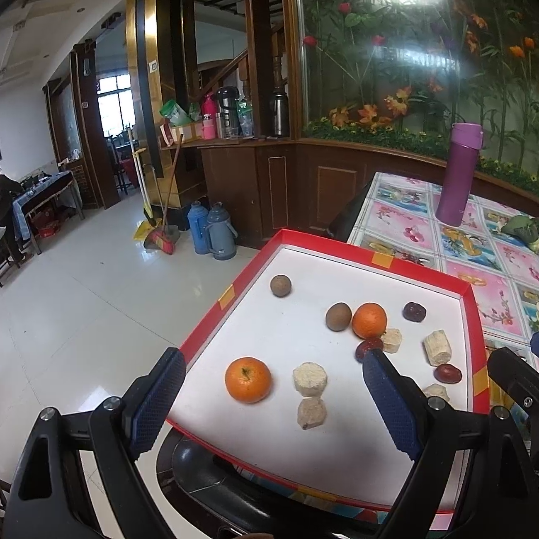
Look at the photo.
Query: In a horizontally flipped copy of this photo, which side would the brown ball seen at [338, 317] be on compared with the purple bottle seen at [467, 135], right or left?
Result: Right
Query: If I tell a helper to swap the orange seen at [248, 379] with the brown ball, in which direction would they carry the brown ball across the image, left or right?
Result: Left
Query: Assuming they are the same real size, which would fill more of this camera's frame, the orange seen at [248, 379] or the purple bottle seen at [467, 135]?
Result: The orange
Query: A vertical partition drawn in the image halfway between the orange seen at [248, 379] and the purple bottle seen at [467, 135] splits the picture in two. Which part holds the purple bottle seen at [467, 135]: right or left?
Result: Right
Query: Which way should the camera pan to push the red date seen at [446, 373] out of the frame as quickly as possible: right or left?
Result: Left
